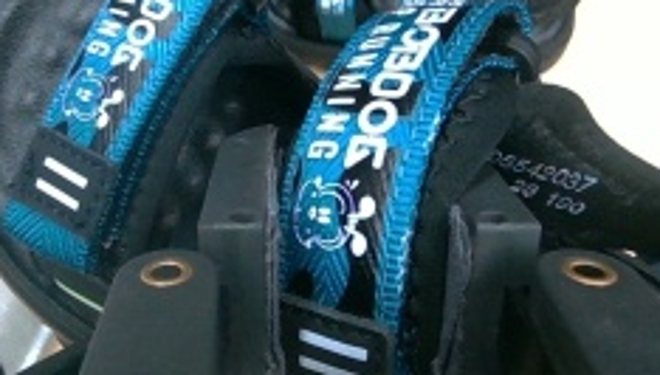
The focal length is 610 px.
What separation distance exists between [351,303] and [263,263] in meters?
0.014

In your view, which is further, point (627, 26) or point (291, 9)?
point (627, 26)

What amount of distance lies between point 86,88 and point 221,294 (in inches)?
2.04

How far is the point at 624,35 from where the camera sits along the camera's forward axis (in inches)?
15.28

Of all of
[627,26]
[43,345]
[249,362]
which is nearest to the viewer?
[249,362]

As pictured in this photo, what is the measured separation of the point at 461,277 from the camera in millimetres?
87

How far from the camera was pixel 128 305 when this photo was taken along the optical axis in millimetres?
72

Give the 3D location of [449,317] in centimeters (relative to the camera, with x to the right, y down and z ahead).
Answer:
(1.7, 1.9, 8.9)

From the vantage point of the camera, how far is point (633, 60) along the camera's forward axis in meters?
0.386

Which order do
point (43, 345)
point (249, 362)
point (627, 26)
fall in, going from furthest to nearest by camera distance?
point (627, 26) → point (43, 345) → point (249, 362)

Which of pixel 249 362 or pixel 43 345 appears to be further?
pixel 43 345

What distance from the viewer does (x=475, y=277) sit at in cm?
8.6

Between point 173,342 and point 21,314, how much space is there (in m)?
0.295

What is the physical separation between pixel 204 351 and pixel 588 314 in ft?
0.142

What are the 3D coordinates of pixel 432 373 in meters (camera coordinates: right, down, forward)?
(0.015, 0.028, 0.092)

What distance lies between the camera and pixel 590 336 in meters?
0.067

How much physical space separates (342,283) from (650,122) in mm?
351

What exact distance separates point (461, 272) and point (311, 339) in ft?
0.077

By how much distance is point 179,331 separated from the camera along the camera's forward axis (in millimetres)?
68

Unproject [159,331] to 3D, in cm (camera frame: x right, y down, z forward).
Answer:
(-1.9, 1.6, 6.7)

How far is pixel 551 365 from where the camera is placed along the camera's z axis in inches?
2.92

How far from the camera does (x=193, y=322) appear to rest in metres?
0.069
